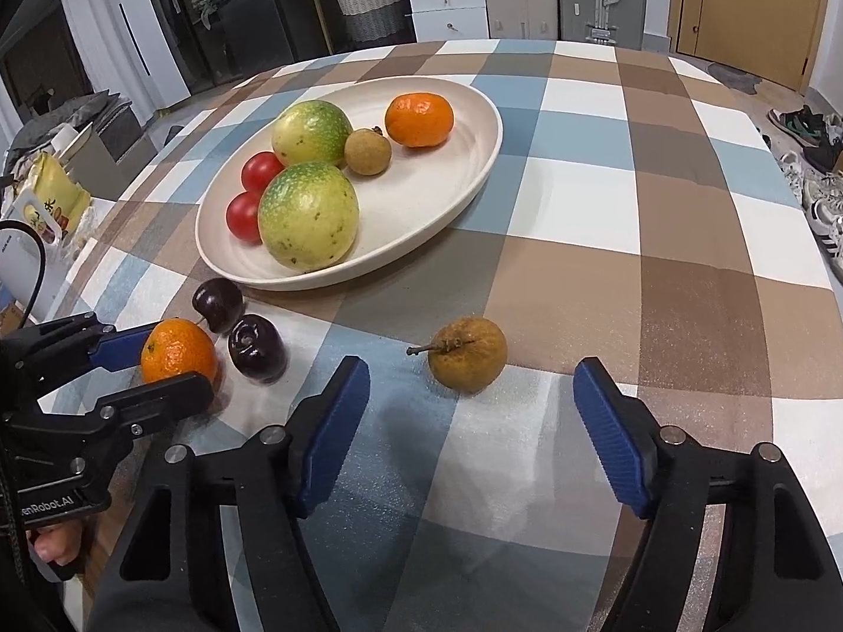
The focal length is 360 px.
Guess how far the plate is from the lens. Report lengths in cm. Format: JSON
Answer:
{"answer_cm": 20}
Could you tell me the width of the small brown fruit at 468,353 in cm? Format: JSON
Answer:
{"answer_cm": 3}
